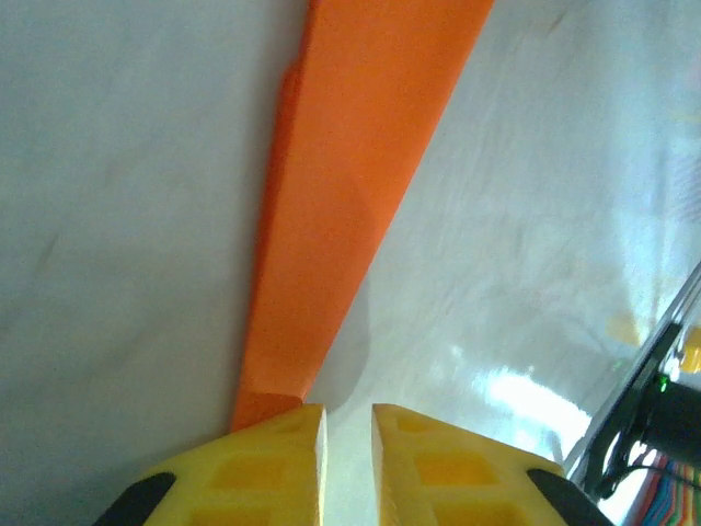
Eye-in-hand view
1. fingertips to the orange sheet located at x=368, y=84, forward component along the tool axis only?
Around 16 mm to go.
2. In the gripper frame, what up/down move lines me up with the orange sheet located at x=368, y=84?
You'd move 67 mm up.
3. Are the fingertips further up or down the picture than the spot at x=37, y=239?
In the picture, the fingertips appear further down.
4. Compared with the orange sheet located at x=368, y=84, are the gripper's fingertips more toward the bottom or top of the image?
The gripper's fingertips are closer to the bottom edge than the orange sheet located at x=368, y=84.
